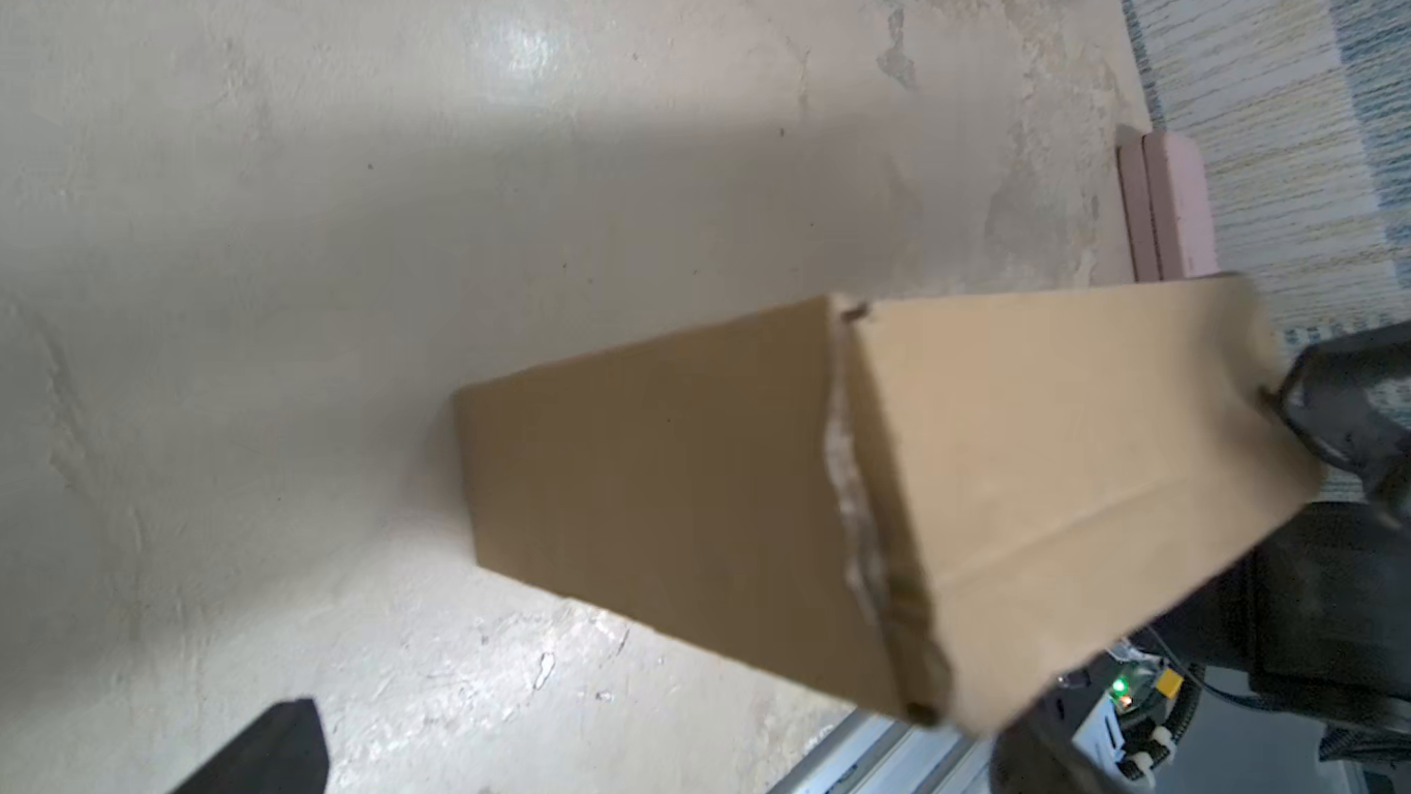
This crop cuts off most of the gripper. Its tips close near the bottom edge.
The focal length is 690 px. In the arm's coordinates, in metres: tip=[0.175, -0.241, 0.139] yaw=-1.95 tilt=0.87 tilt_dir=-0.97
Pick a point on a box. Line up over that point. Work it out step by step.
Box: pixel (909, 494)
Going straight down, the gripper lands at: (399, 629)
Gap right in the picture ≈ 0.019 m
Gap up in the picture ≈ 0.030 m
Picture right, in the arm's axes = (cos(yaw), sin(yaw)) = (cos(-1.95), sin(-1.95)) = (-0.370, -0.929)
Picture up, in the arm's axes = (-sin(yaw), cos(yaw)) = (0.929, -0.370)
Move = gap right × picture right + gap up × picture up = 0.019 × (-0.370, -0.929) + 0.030 × (0.929, -0.370) = (0.021, -0.029) m
Target = tip + move = (0.175, -0.241) + (0.021, -0.029) = (0.196, -0.270) m
Distance to move = √(0.021² + (-0.029)²) = 0.036 m
Lined up before moving (within 0.02 m)? 0.036 ≥ 0.02, so no
